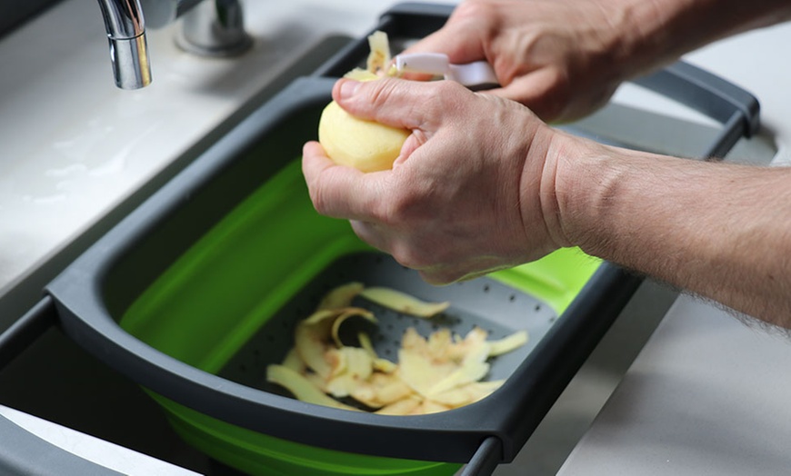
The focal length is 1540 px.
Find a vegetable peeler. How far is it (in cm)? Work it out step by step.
Location: (447, 69)
Edges: (394, 58), (496, 78)
Size in the image = √((496 − 394)² + (78 − 58)²) = 104 px
True size ≈ 7.0 cm
Distance from the camera = focal length × true size / size in the image = 1540 × 7.0 / 104 = 103.7 cm
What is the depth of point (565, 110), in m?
1.06
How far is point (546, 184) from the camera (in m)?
0.90
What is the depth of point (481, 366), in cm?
108.1
